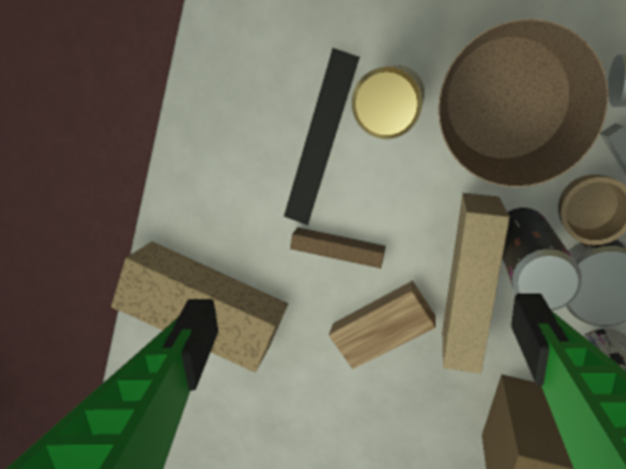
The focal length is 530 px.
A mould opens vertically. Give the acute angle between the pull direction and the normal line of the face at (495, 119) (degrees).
0
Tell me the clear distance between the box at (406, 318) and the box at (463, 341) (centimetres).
0.9
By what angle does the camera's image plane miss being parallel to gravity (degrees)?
68
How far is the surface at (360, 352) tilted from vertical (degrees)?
90
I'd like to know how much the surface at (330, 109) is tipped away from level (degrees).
0
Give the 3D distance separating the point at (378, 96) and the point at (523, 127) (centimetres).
18.4
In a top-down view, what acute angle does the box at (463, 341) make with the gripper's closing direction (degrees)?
84
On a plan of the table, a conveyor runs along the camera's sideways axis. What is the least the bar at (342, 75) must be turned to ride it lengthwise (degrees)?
73
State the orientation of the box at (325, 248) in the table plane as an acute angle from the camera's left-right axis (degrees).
8
